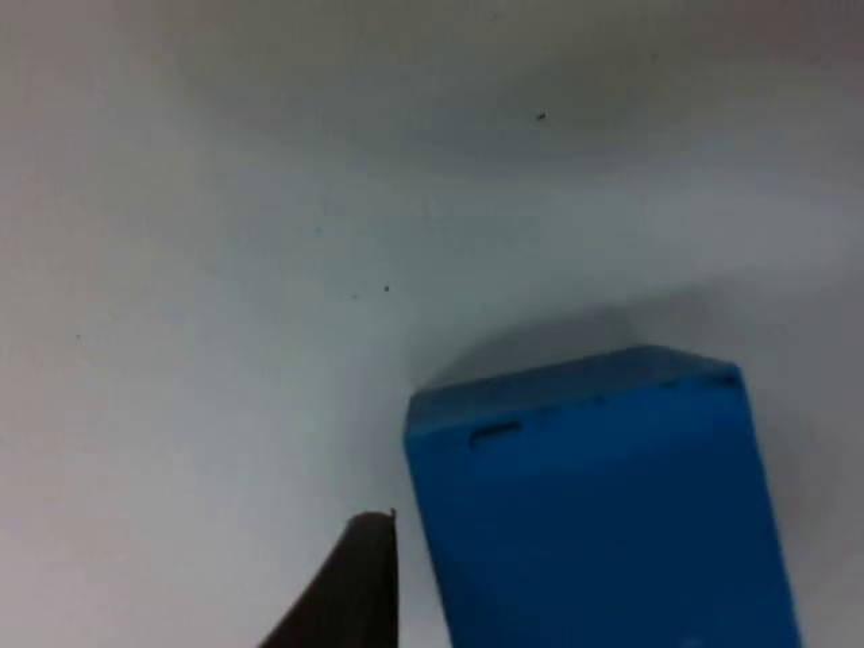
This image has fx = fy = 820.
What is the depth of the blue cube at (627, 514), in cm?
11.7
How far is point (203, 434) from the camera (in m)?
0.17
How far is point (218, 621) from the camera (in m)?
0.17
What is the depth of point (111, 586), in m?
0.17
